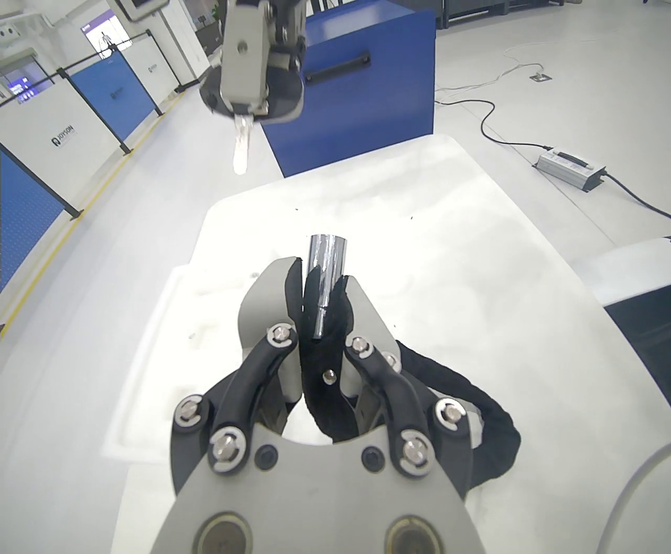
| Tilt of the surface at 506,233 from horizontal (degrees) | 0° |
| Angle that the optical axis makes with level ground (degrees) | 51° |
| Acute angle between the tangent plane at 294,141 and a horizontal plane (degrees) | 87° |
